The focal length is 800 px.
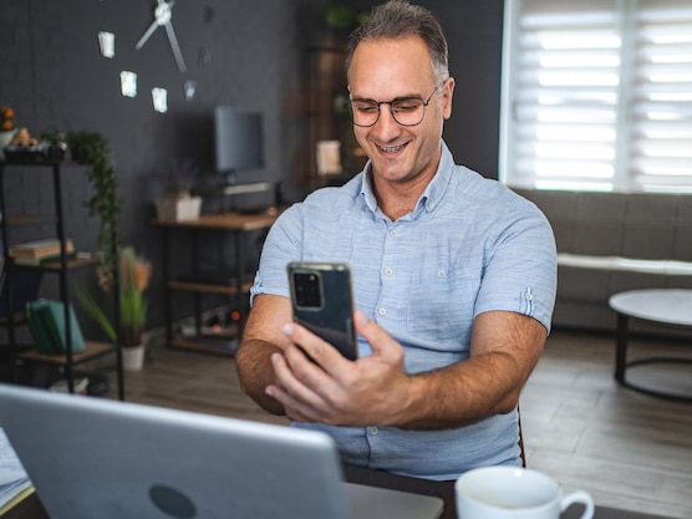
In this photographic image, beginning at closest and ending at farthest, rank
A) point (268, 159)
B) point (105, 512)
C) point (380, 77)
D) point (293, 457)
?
point (293, 457) → point (105, 512) → point (380, 77) → point (268, 159)

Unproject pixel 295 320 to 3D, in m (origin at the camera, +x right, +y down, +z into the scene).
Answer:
(-0.06, 0.07, 0.91)

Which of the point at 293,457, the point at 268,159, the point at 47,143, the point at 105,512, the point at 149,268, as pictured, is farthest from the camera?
the point at 268,159

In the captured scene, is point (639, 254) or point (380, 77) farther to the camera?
point (639, 254)

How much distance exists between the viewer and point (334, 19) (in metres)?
6.33

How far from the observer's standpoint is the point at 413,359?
137 centimetres

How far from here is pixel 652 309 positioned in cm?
397

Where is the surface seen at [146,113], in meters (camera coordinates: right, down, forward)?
(-1.16, -0.85, 4.63)

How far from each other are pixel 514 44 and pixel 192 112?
2753mm

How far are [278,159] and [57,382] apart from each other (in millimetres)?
2802

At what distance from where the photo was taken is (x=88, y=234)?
429 centimetres

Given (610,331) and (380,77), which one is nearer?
(380,77)

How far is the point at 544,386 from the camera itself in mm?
4068

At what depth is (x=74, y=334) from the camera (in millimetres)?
3511

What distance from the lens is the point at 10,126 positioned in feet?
10.7

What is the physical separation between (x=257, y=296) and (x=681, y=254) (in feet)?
14.3

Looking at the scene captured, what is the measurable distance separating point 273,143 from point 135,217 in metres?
1.64

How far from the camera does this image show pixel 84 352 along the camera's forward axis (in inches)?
139

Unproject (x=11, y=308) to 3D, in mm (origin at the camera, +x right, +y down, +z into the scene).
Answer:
(-1398, 203, 3322)

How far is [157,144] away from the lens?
15.6 ft

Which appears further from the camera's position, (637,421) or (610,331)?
(610,331)

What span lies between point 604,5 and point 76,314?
4.37 meters

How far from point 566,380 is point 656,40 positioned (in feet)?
9.90
